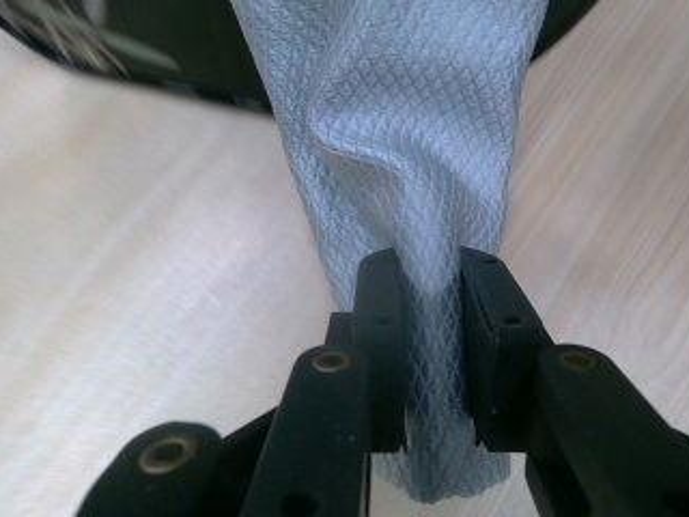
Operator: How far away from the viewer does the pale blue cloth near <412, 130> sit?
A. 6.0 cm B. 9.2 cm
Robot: B
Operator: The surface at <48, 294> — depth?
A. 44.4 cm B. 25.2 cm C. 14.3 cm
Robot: C
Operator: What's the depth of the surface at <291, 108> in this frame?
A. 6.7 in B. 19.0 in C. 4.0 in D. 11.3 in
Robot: C
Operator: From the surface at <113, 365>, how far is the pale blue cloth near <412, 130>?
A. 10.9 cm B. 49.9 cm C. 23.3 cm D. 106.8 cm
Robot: A
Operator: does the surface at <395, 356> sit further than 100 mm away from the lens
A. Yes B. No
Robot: B
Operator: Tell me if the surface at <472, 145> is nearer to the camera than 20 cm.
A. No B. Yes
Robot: B
